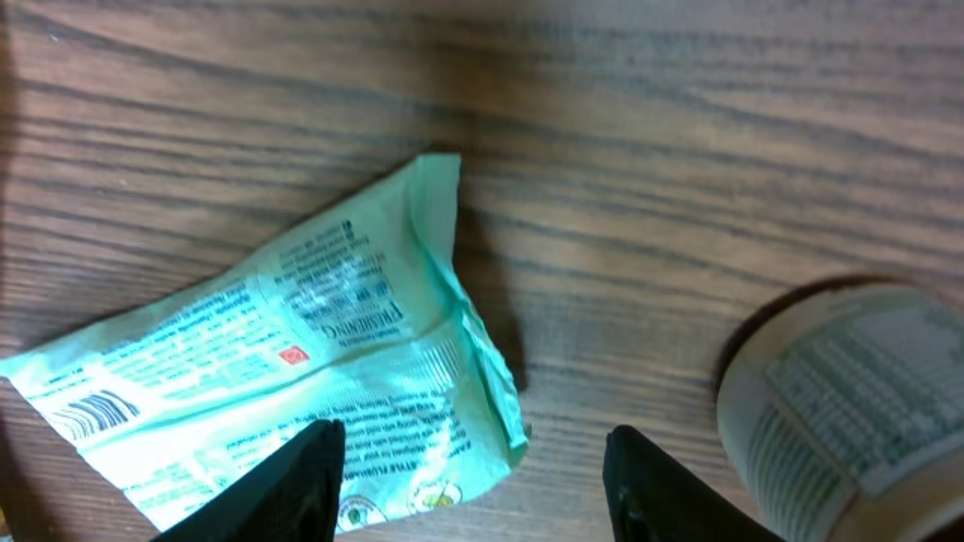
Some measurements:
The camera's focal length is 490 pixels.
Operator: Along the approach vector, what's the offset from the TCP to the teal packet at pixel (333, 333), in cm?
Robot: That'd be 2.1 cm.
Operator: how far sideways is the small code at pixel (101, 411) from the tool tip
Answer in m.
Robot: 0.095 m to the left, more or less.
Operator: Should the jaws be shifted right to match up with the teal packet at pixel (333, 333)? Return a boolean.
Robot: false
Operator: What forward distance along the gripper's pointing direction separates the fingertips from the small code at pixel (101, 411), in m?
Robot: About 0.024 m along the axis.
